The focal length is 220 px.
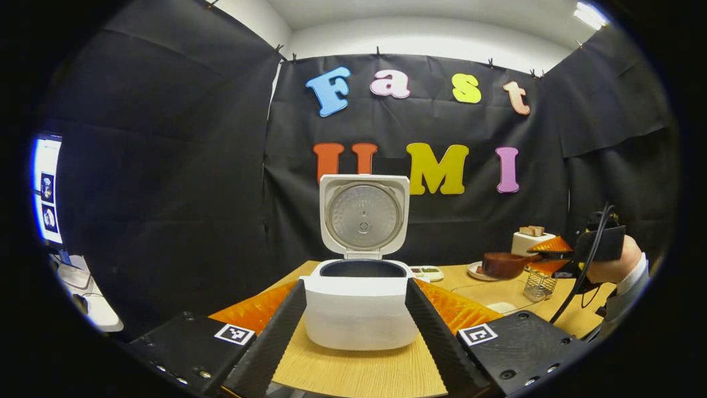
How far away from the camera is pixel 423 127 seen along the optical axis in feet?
3.502

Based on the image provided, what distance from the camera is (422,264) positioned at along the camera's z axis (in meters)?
1.080

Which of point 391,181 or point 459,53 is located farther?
point 459,53

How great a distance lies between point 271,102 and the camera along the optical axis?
1096 mm

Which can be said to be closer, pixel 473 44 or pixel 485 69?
pixel 485 69

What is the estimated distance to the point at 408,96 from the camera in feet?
3.510

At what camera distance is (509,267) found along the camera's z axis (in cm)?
24.2

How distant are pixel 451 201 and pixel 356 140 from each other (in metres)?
0.636

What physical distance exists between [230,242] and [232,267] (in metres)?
0.144

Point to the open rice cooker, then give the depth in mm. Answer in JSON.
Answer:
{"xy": [361, 303], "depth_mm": 294}

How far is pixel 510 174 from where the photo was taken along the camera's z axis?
103.2 cm

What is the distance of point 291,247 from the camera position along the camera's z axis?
112.8 centimetres

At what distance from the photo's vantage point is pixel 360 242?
588 millimetres

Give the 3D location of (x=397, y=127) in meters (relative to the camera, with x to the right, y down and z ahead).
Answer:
(0.234, -0.436, 1.083)

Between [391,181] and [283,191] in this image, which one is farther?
[283,191]

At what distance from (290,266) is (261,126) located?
35.21 inches

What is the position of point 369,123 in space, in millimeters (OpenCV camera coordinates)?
(84, -457, 1092)

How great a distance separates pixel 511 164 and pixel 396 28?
1.706m
